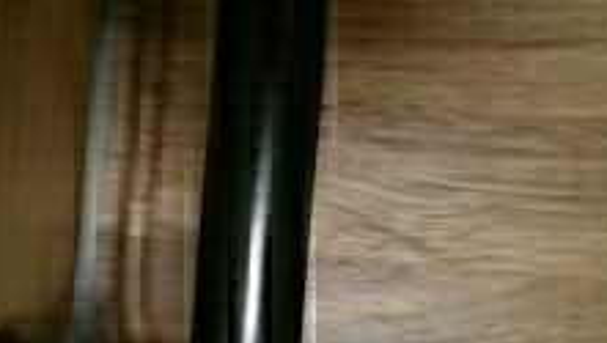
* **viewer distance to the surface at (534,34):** 22.8 cm
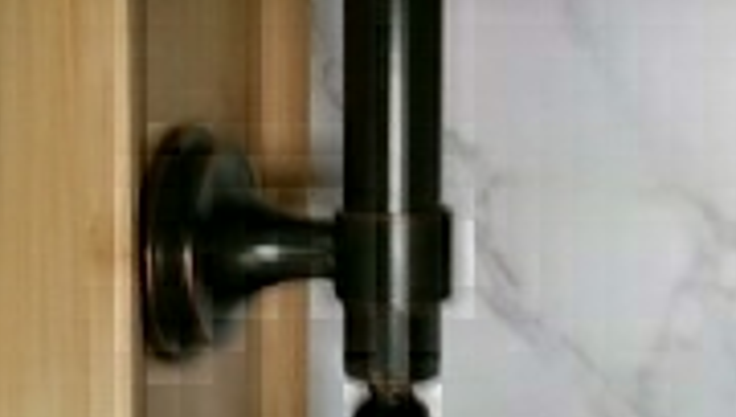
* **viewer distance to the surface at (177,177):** 25.8 cm
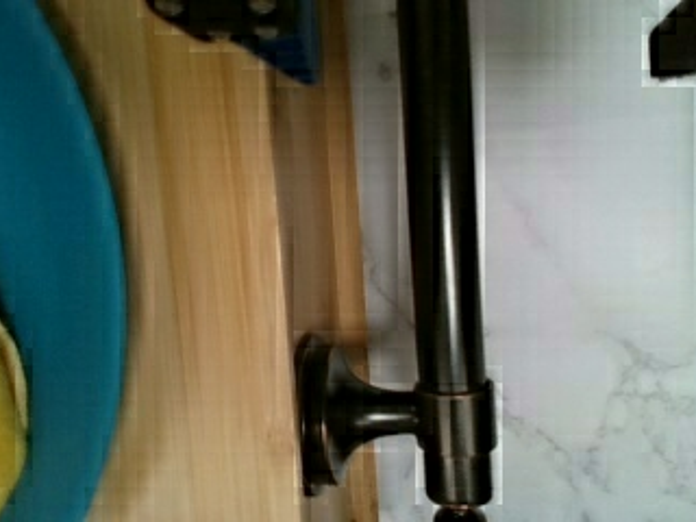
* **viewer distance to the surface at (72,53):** 17.0 cm
